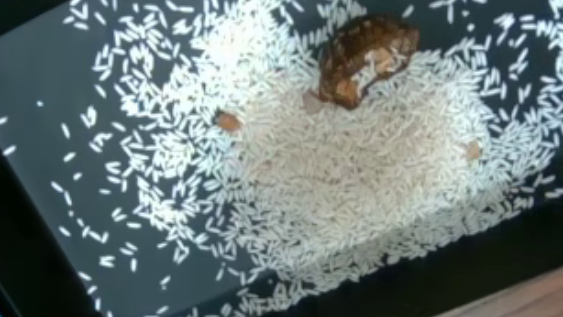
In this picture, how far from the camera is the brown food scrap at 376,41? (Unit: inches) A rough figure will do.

About 9 inches from the camera.

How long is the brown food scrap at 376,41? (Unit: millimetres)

Around 42 millimetres, longest side.

